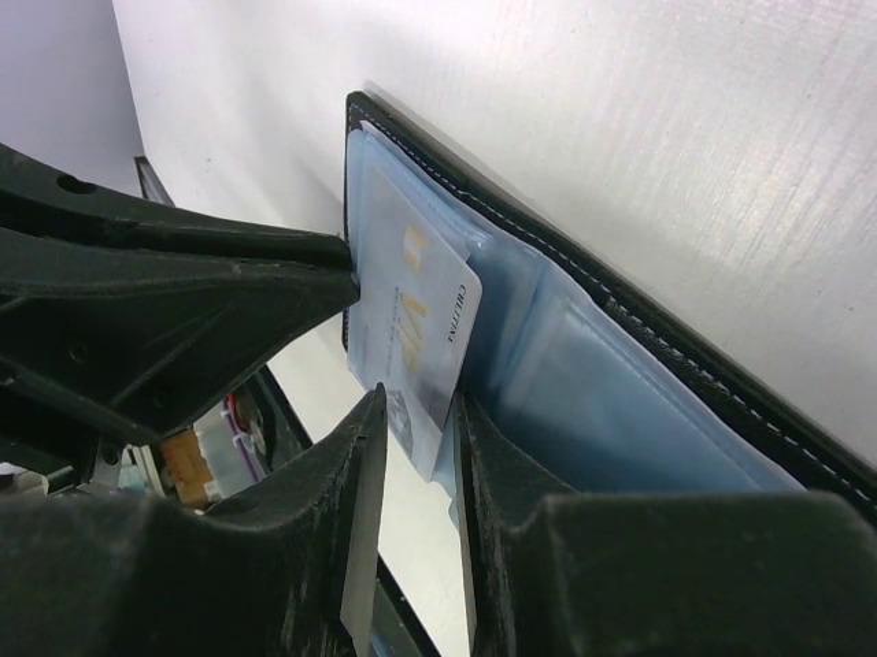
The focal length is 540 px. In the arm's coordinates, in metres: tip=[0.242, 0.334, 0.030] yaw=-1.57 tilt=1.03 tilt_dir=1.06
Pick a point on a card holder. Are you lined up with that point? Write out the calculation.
Card holder: at (613, 396)
Where the gripper would land, going straight down: (432, 397)
Gap right in the picture ~ 0.054 m
Gap up in the picture ~ 0.025 m
Picture right, in the arm's axes = (cos(yaw), sin(yaw)) = (cos(-1.57), sin(-1.57)) = (0.001, -1.000)
Picture up, in the arm's axes = (-sin(yaw), cos(yaw)) = (1.000, 0.001)
Move = gap right * picture right + gap up * picture up = 0.054 * (0.001, -1.000) + 0.025 * (1.000, 0.001) = (0.025, -0.054) m
New position = tip + move = (0.242, 0.334) + (0.025, -0.054) = (0.267, 0.280) m
Distance to move = sqrt(0.025**2 + (-0.054)**2) = 0.060 m
Lined up (within 0.02 m)? 0.060 >= 0.02, so no
